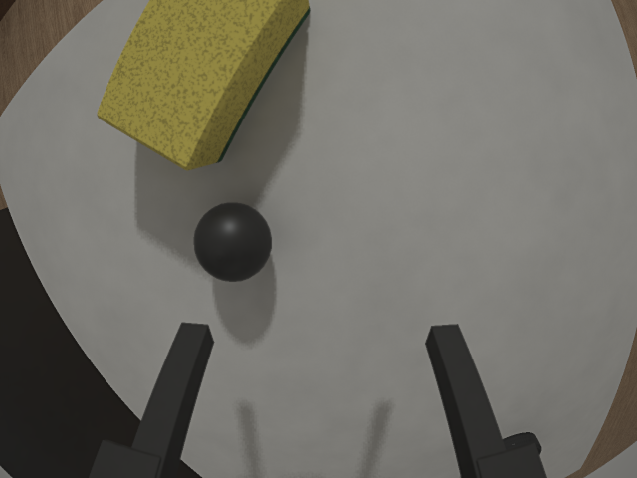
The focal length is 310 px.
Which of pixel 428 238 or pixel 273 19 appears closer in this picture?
pixel 273 19

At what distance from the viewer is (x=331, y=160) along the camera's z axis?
0.503ft

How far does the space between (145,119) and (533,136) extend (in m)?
0.20

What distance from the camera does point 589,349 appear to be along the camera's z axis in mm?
189

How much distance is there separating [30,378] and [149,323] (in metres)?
0.41

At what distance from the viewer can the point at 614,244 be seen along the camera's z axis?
0.514 ft

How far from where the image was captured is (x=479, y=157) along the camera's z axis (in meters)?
0.15

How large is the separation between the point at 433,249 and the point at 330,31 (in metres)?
0.13

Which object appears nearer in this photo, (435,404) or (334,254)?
(334,254)

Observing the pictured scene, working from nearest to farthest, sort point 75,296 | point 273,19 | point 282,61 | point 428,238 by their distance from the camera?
point 273,19
point 282,61
point 428,238
point 75,296

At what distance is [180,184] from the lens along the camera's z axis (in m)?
0.16

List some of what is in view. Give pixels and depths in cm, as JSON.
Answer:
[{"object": "sponge", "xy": [196, 73], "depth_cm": 10.5}, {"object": "ball", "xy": [232, 242], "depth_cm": 13.0}]

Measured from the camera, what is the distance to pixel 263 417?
0.22 metres

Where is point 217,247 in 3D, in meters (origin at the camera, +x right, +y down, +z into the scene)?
(-0.045, 0.004, 0.130)

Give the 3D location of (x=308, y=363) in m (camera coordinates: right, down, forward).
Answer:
(-0.007, 0.086, 0.198)

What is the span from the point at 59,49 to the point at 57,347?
51.4cm

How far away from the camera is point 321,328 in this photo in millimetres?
187

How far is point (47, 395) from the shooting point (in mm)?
325
